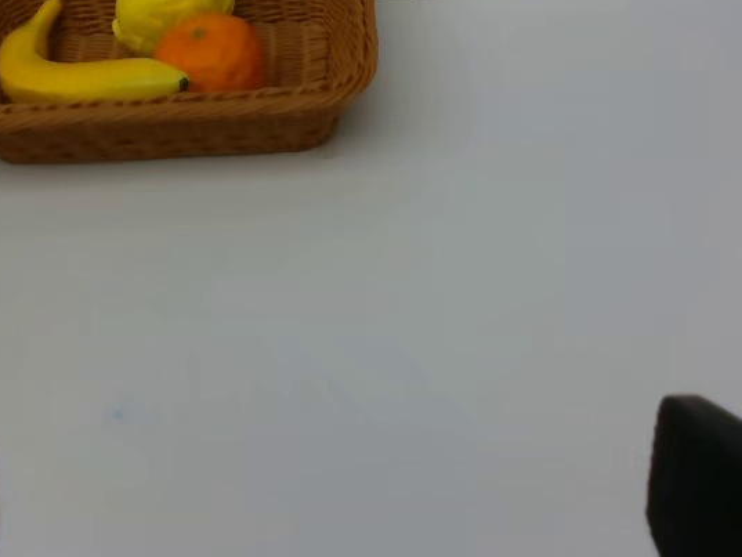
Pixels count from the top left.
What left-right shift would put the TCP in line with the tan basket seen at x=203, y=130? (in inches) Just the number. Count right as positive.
-2.5

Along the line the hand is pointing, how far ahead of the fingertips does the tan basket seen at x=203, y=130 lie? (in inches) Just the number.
16.4

